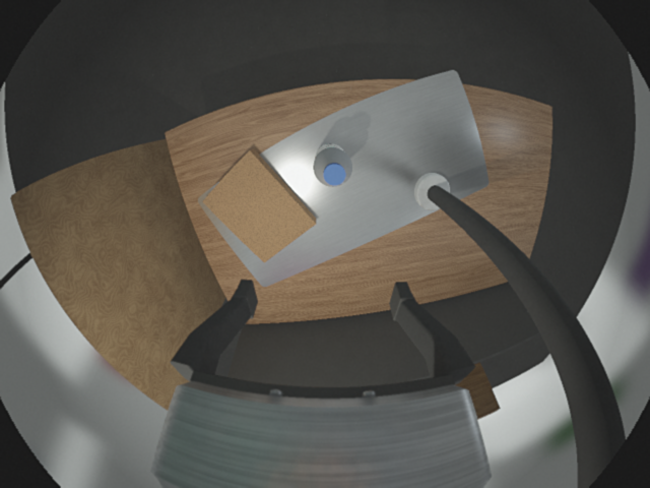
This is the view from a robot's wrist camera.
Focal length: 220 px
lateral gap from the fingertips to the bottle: 1.0 cm to the right
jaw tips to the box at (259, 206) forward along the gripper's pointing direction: 34.6 cm
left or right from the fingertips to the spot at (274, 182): left
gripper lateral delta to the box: 14.5 cm to the left
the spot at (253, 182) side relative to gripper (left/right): left
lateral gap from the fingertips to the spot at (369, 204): 10.1 cm to the right
